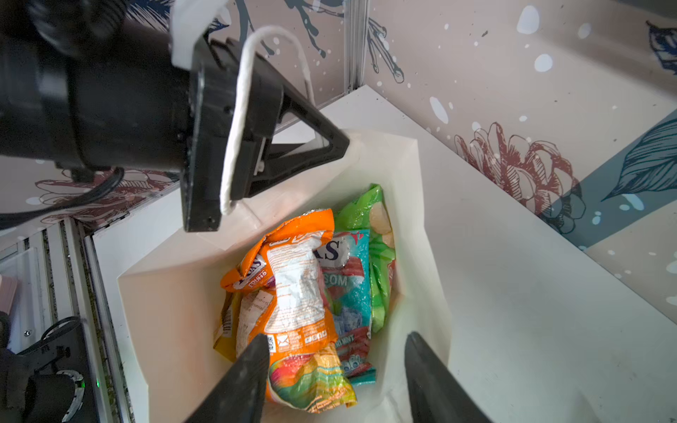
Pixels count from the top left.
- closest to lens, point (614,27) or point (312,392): point (312,392)
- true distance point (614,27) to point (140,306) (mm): 545
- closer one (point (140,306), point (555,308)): point (140,306)
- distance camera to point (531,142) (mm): 422
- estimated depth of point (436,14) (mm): 442
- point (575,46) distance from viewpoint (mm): 322
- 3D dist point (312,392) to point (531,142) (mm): 499
